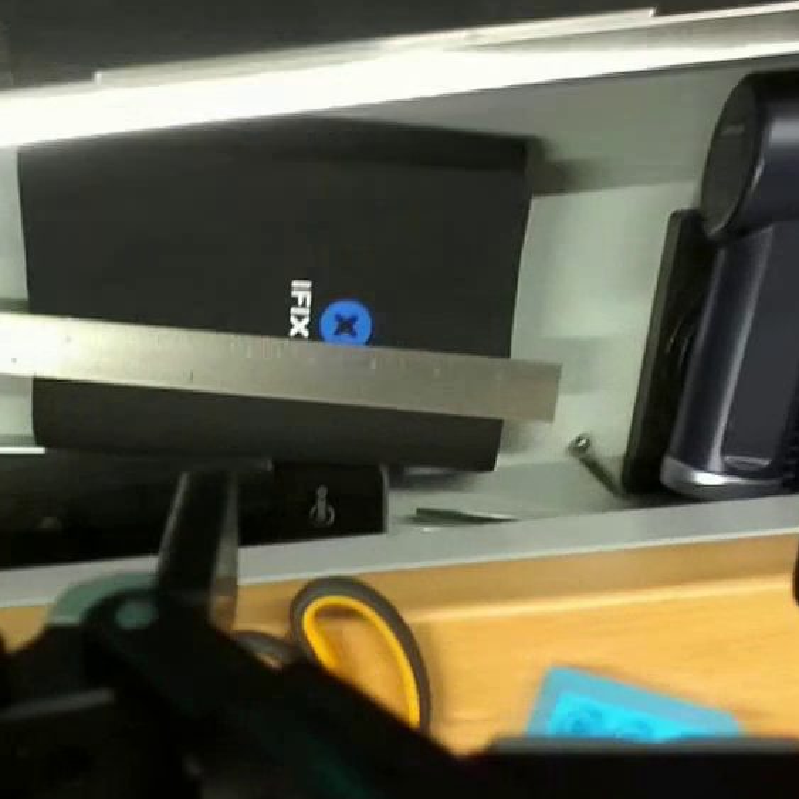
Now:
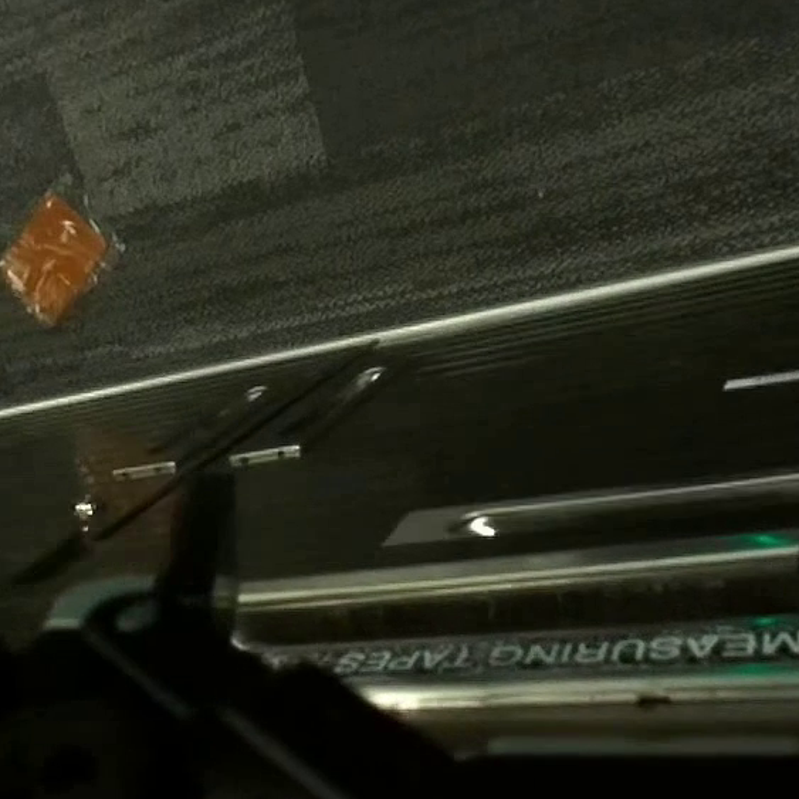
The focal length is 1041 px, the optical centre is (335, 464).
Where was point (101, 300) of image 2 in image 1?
out of view
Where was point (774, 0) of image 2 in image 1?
hidden
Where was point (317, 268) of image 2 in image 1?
hidden
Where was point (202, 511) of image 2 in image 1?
on the gripper
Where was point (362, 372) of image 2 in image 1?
hidden
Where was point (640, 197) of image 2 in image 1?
hidden
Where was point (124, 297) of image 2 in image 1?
out of view
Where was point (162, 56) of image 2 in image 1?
out of view
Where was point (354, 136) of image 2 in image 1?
hidden
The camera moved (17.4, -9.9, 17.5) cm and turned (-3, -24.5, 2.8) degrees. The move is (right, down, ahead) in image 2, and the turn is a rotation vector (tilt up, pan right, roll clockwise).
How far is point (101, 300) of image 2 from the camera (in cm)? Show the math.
In image 1: out of view, so can't triangulate
Depth by eye ≈ 129.3 cm
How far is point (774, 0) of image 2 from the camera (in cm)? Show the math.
In image 1: hidden, so can't triangulate
Depth by eye ≈ 90.0 cm
